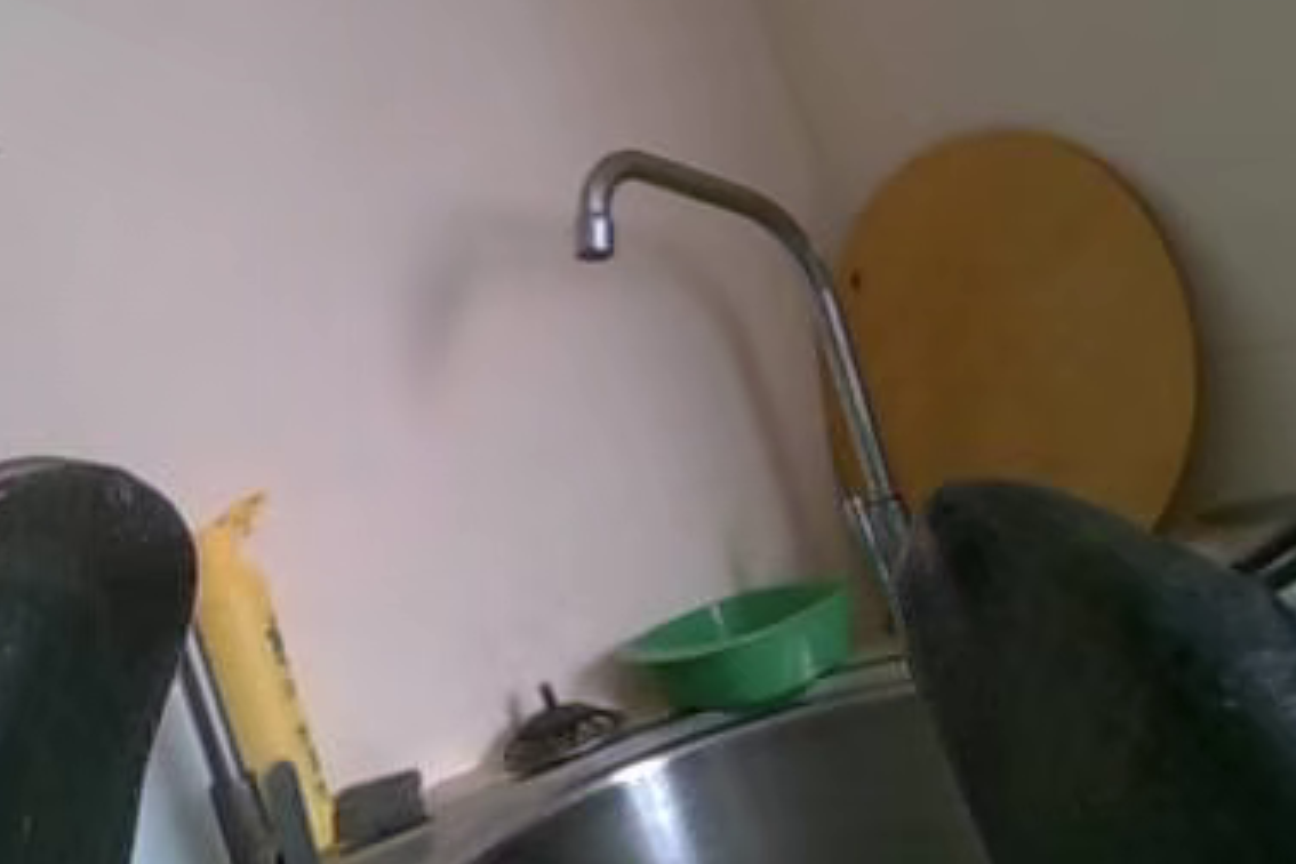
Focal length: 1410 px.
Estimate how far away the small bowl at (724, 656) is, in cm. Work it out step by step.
Actual size ≈ 11.9 cm
Edges: (652, 675), (848, 626)
Apparent size = √((848 - 652)² + (675 - 626)²) = 202 px
Distance from the camera = focal length × actual size / apparent size = 1410 × 11.9 / 202 = 83.1 cm
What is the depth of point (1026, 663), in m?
0.085
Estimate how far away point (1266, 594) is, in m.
0.075
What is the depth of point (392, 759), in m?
0.842
